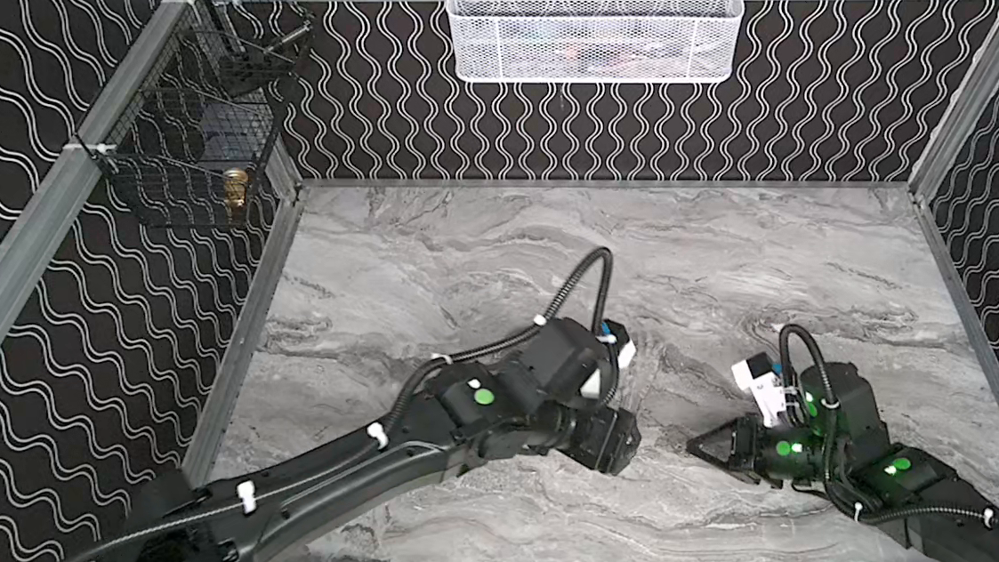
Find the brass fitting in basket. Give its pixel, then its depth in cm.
(235, 178), 82.4 cm
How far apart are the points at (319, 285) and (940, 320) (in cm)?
99.4
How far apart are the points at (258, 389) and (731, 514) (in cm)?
68.8
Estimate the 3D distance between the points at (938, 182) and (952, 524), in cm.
83.3
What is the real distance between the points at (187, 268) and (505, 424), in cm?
66.4
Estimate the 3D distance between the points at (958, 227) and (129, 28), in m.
1.280
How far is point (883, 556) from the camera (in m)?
0.830
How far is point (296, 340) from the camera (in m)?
1.018
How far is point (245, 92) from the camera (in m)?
0.939
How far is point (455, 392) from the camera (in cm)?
55.2
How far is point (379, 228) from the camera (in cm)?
116.0
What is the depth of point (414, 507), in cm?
86.2
